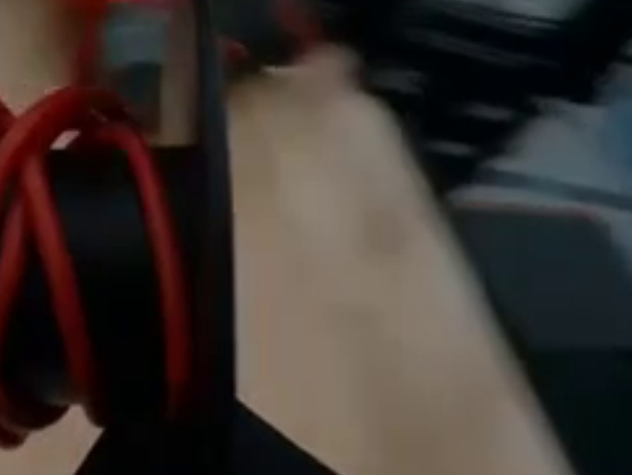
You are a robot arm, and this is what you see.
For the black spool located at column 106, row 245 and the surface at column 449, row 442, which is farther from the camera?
The surface at column 449, row 442.

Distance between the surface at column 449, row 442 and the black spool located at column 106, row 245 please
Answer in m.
About 0.390m.

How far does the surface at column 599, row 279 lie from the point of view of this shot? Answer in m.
About 2.280m.

